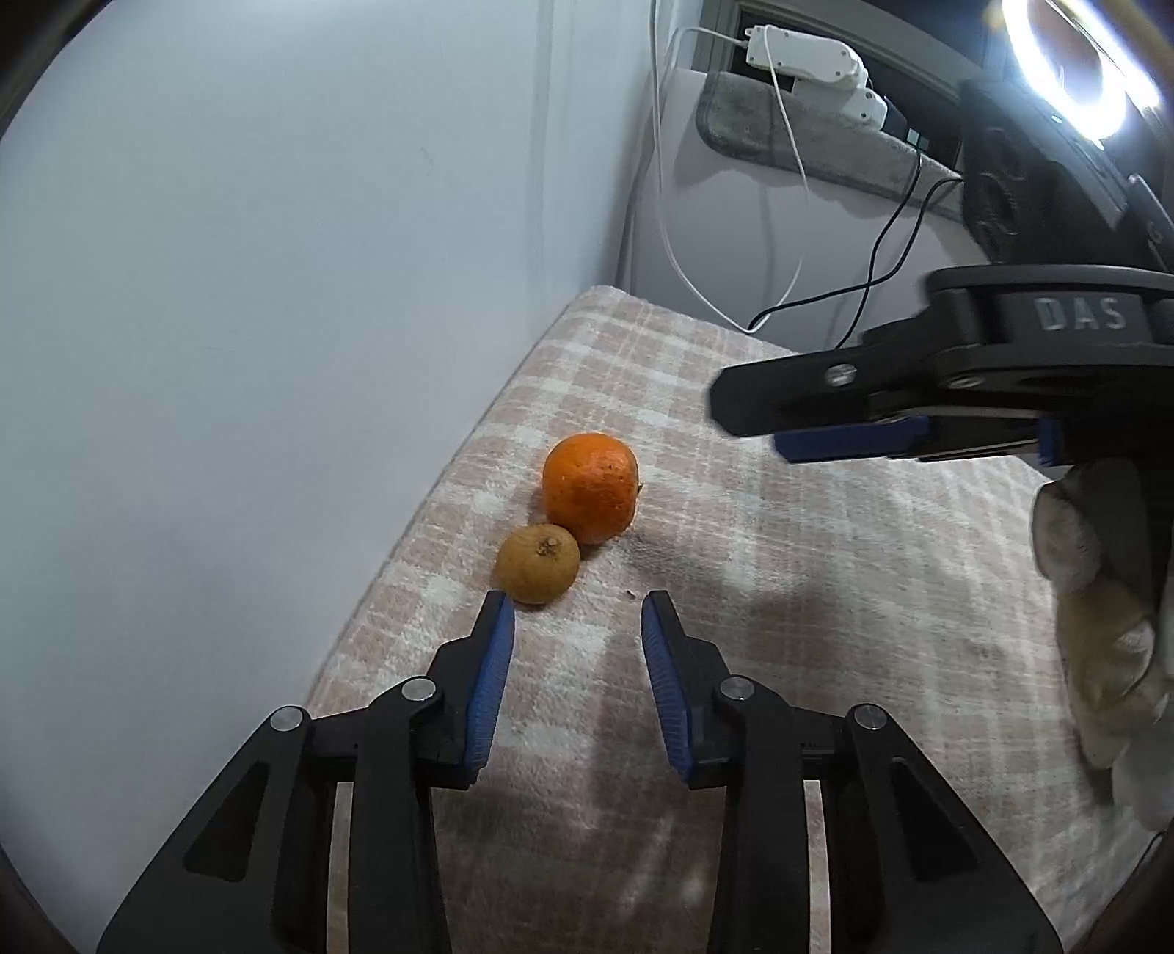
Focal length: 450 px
Would the small brownish-yellow fruit near (536, 568) be too wide to fit between fingers spread 6 centimeters apart?
A. Yes
B. No
=> B.
Is the 1 centimeter finger gap wide enough to fit the orange near (588, 475)?
A. Yes
B. No
=> B.
In camera-relative terms, what left/right, up/down and forward/back movement carries the small brownish-yellow fruit near (536, 568) to the position of the orange near (588, 475)?
A. right by 1.6 centimeters; down by 2.9 centimeters; forward by 0.8 centimeters
B. right by 1.6 centimeters; up by 2.9 centimeters; forward by 0.8 centimeters
=> B.
